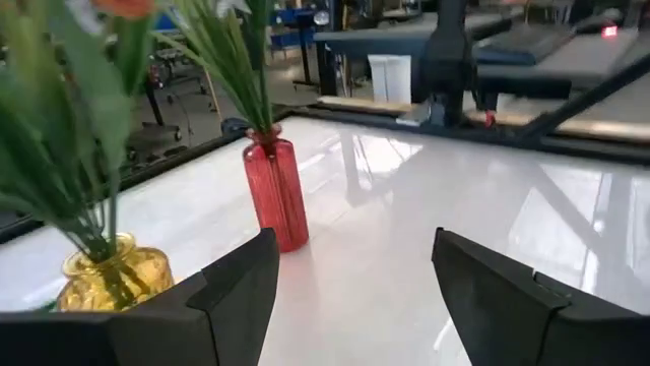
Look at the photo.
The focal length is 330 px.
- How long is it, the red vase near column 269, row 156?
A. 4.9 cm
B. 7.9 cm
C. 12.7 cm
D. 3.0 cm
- C
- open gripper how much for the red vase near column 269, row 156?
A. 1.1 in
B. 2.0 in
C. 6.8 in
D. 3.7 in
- B
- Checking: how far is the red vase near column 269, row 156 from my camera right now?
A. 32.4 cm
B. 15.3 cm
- A
